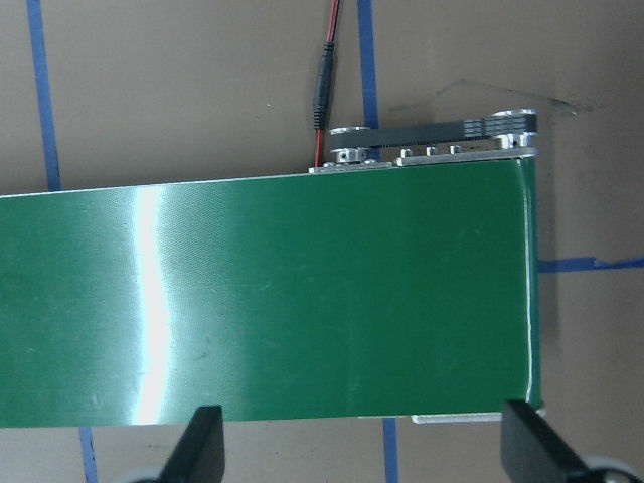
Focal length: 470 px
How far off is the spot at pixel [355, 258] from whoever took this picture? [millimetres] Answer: 281
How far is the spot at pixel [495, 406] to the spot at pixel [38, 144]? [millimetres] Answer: 372
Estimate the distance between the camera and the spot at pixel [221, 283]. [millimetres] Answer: 288
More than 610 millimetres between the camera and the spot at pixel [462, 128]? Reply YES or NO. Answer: NO.
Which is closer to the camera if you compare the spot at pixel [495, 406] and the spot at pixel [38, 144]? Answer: spot at pixel [495, 406]
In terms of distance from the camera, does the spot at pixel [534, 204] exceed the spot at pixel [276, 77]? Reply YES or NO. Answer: NO.
